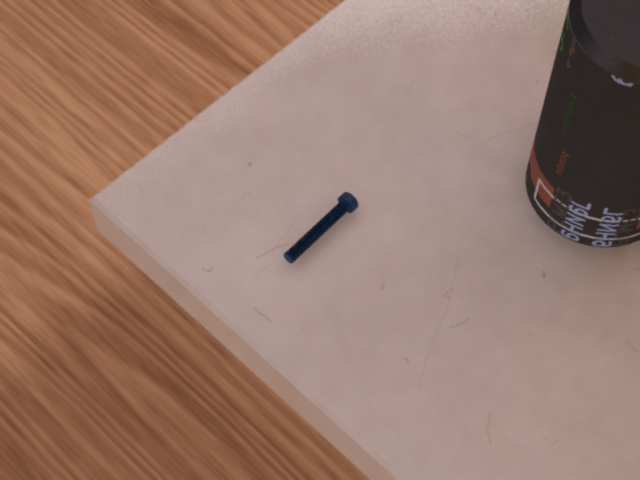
<question>Which one is closer up, the surface at 230,9 or the bolt at 322,226?</question>
<answer>the bolt at 322,226</answer>
<question>Which one is closer up, the surface at 600,401 or the surface at 129,452?</question>
<answer>the surface at 600,401</answer>
<question>Which one is closer up, the surface at 606,111 or the surface at 306,452?</question>
<answer>the surface at 606,111</answer>
<question>the depth at the surface at 539,143, in meters?</question>
<answer>0.528 m</answer>
<question>What's the depth of the surface at 542,263 in this frame, in meters?</question>
<answer>0.546 m</answer>
<question>How far are the bolt at 322,226 and the surface at 539,143 from each other, in meters?</question>
<answer>0.102 m</answer>
